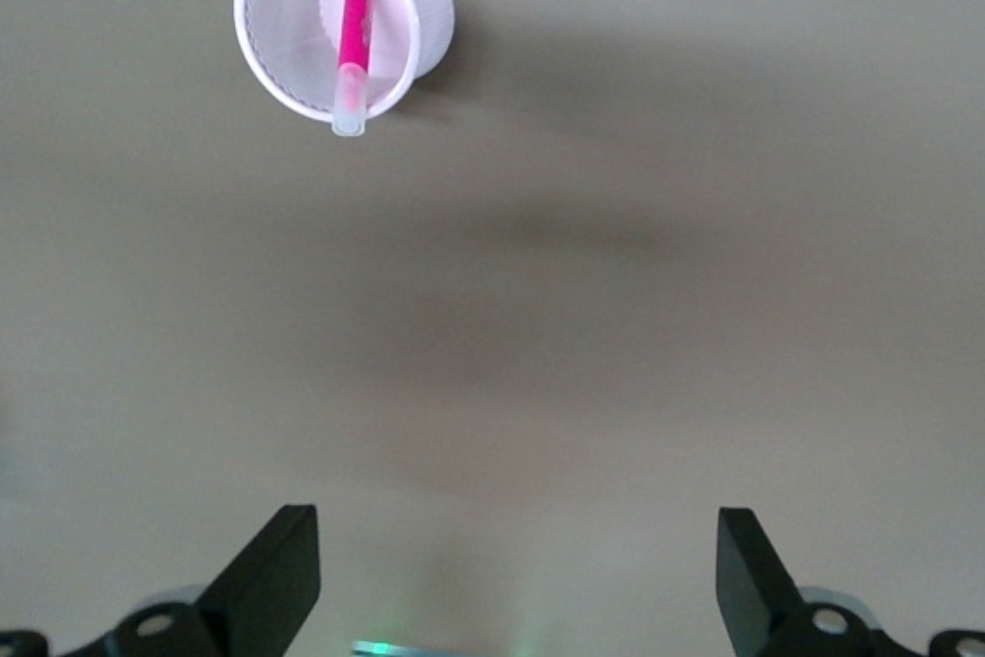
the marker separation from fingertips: 285 mm
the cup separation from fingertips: 273 mm
